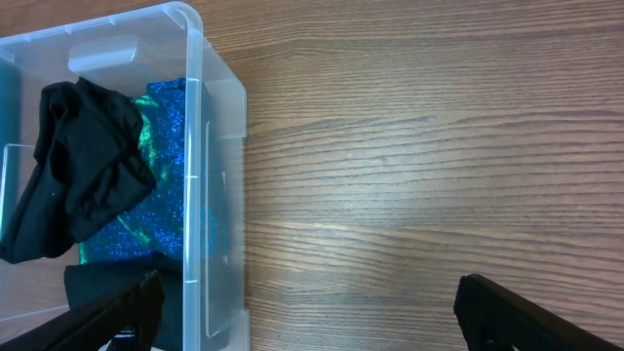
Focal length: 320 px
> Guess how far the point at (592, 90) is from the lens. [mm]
roughly 309 mm
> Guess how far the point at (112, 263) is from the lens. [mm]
roughly 363 mm
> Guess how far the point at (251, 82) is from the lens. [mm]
roughly 399 mm
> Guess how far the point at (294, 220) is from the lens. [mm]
roughly 366 mm
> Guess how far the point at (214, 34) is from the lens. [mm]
roughly 419 mm
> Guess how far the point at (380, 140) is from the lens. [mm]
roughly 353 mm
